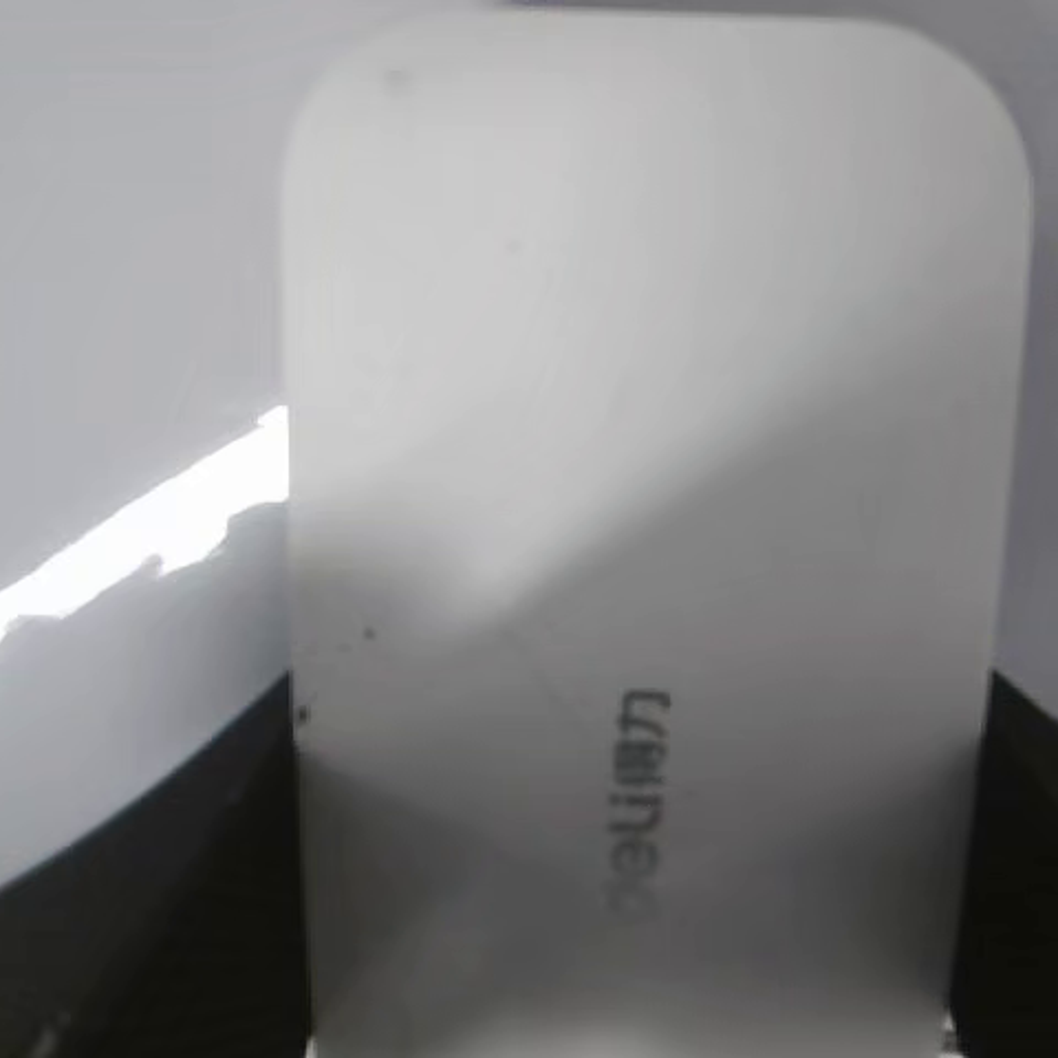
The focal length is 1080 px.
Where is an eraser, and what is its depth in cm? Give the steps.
Location: (649, 552)
Opposite edges: (292, 533), (1003, 533)
Apparent size = 1003 - 292 = 711 px
True size ~ 5.8 cm
Depth = focal length * true size / apparent size = 1080 * 5.8 / 711 = 8.8 cm
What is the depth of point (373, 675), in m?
0.09
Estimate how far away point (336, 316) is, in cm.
8.3
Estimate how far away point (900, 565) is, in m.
0.09
